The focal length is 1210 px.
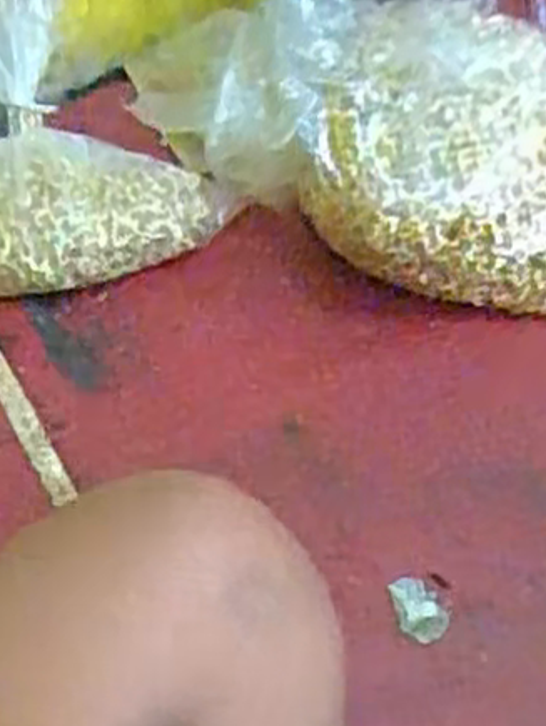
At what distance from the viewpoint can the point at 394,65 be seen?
27.92 inches

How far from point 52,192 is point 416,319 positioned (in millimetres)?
258

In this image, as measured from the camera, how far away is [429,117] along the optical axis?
0.74 meters

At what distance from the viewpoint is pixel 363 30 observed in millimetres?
688

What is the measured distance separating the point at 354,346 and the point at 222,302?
0.10 m

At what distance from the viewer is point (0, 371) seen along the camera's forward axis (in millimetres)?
793

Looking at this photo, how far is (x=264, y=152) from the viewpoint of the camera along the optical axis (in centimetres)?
84.1

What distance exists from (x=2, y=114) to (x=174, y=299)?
0.21m

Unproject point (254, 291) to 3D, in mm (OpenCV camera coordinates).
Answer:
(-14, -48, 835)

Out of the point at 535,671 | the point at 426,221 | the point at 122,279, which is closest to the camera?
the point at 535,671

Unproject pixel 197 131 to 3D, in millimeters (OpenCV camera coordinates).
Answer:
(-55, -164, 878)

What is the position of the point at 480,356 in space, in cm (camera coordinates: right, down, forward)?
(12.9, -0.3, 78.5)

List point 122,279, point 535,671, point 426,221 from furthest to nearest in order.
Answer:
point 122,279 → point 426,221 → point 535,671

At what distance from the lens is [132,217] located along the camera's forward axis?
0.82m

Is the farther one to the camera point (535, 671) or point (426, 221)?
point (426, 221)

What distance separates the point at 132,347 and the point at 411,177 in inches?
8.79

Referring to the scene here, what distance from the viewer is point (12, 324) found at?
2.764ft

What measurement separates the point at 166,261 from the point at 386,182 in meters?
0.18

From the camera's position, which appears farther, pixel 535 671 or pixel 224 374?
pixel 224 374

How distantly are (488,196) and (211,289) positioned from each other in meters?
0.20

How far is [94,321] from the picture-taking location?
84.1 centimetres

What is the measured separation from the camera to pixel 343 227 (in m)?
0.77

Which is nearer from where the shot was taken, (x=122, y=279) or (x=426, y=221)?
(x=426, y=221)
